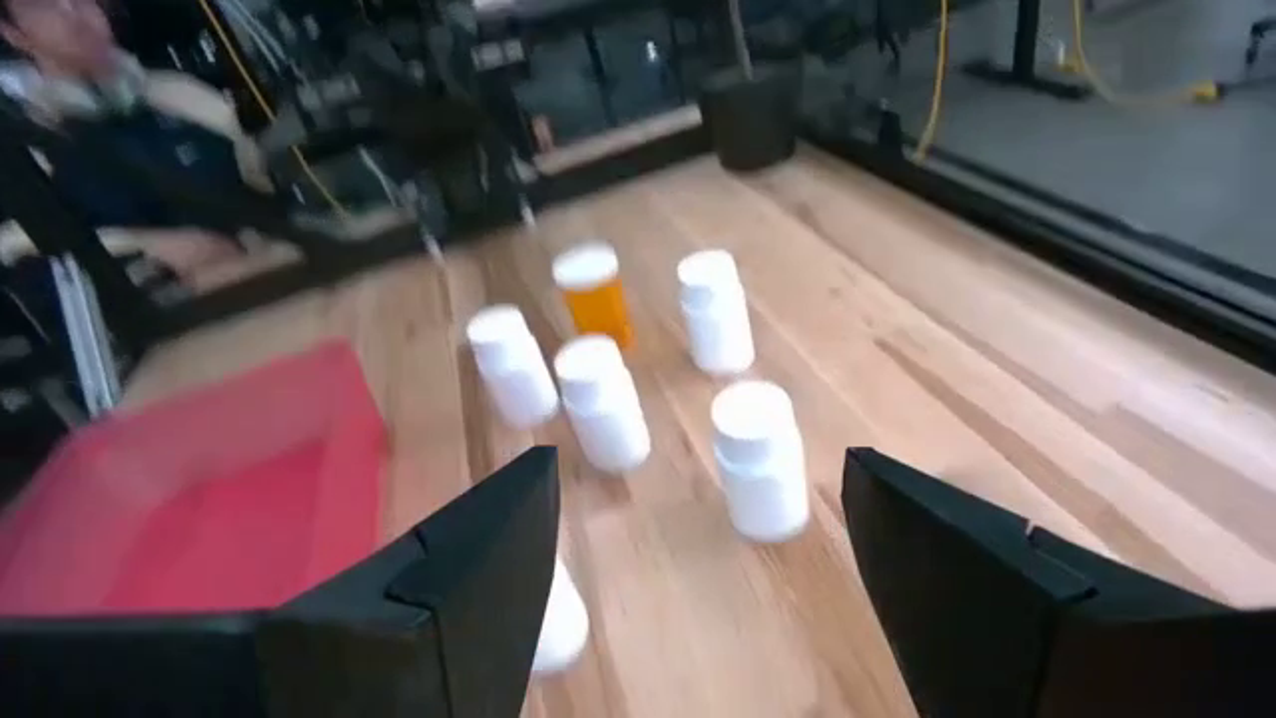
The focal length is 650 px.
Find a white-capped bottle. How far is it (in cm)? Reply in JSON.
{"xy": [595, 379], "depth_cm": 33.6}
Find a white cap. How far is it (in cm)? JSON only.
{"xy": [587, 266], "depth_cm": 44.7}
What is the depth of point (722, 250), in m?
0.560
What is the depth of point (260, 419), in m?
0.448
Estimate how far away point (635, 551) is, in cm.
32.7
